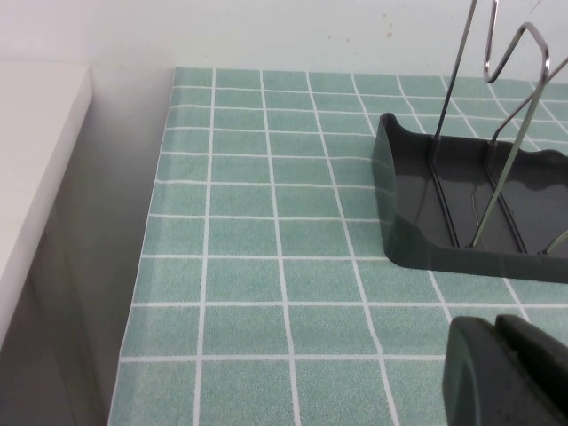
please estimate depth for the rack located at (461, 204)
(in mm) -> 456 mm
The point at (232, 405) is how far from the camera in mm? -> 279 mm
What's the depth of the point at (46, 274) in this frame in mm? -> 677 mm
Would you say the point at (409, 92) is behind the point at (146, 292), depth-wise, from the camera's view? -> yes
